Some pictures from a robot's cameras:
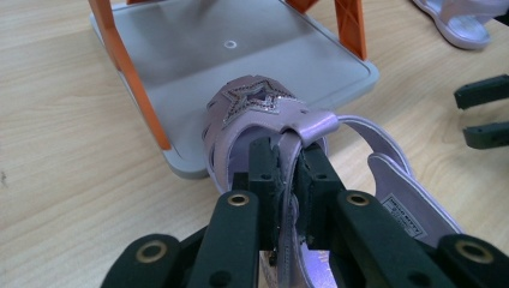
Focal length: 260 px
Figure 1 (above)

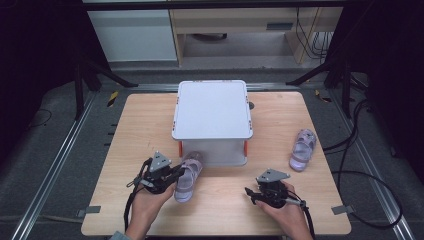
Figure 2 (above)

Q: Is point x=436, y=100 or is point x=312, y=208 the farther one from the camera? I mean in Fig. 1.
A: Point x=436, y=100.
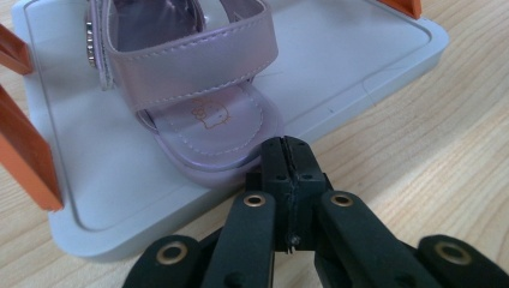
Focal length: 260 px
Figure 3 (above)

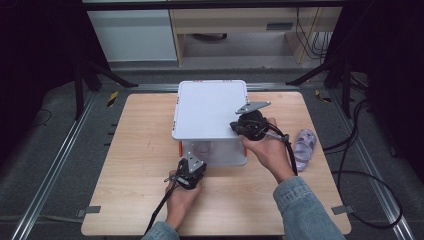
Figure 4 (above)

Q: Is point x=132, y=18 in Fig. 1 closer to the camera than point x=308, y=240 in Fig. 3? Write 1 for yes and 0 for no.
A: 0
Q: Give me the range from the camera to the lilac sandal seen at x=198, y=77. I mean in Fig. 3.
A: Around 3.6 in.
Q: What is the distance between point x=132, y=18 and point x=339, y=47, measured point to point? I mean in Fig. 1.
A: Around 9.6 in.
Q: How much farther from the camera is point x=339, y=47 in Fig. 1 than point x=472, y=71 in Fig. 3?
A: 5.8 in.
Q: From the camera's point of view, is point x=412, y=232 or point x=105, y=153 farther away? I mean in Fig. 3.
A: Point x=105, y=153.
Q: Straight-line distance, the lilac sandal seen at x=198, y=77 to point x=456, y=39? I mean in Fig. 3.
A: Around 7.4 in.
